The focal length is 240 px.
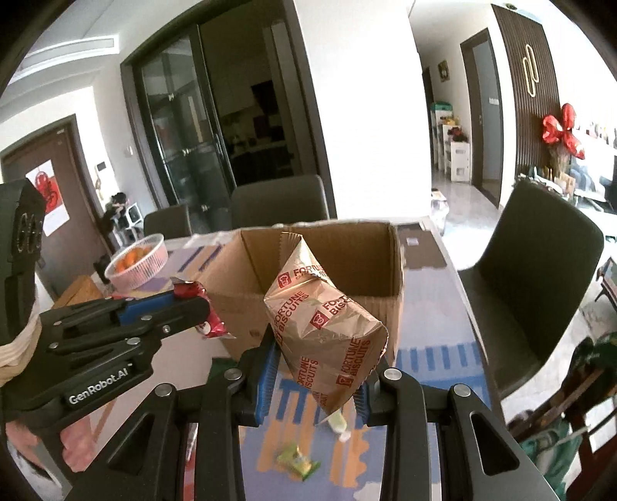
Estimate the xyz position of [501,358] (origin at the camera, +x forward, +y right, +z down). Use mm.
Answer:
(427, 484, 237)

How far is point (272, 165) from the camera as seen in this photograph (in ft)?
10.291

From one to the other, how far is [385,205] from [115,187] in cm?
245.3

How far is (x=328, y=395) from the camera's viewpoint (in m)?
0.087

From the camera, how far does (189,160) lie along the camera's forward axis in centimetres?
157.4

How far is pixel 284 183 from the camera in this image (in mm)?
789

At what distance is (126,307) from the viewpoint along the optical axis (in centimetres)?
12.2

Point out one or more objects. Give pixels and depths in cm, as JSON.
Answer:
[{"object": "small pale wrapper", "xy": [339, 424], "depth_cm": 22.5}]

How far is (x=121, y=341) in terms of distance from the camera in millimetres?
77

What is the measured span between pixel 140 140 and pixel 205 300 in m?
2.152

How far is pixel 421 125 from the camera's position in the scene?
1.031 metres

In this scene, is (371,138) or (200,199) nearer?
(371,138)

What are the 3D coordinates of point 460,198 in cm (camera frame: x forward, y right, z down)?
(239.5, 179.5, -81.4)

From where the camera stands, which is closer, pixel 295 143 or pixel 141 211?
pixel 295 143

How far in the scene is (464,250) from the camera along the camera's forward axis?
160.0cm

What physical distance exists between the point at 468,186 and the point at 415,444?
3599 mm

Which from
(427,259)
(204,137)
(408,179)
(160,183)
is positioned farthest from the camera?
(160,183)

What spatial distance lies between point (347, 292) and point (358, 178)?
1098 millimetres
